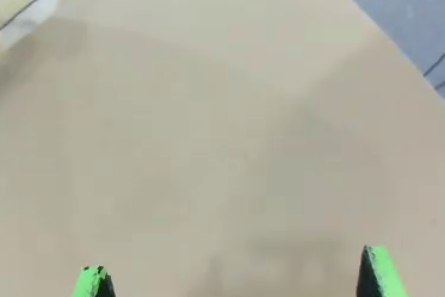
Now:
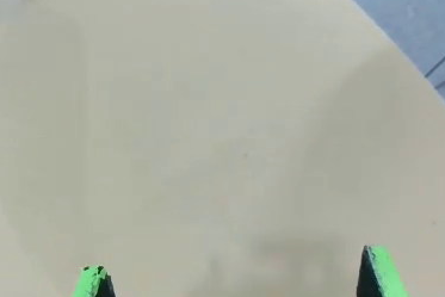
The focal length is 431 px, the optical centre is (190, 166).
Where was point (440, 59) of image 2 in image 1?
[440, 58]
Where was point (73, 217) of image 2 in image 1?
[72, 217]
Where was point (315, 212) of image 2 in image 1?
[314, 212]
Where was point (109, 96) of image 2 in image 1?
[108, 96]
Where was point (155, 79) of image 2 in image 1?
[154, 79]
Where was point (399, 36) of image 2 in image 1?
[398, 36]
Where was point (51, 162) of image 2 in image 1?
[51, 162]
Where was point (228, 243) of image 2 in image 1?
[227, 243]
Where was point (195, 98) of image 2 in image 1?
[194, 98]
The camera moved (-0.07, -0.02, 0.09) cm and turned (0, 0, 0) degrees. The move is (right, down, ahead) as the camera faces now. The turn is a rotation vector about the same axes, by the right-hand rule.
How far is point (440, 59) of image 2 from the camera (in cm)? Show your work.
Same point in image 1: (440, 58)
Lens distortion: too large to triangulate
Depth by eye ~ 132.1 cm
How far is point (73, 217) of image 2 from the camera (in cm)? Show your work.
Same point in image 1: (72, 217)
Lens distortion: small
Without the rotation = (72, 217) rotated by (0, 0, 0) degrees = (72, 217)
Parallax in x = 72 - 73 = -1 px, too small to triangulate
Depth by eye ~ 42.4 cm
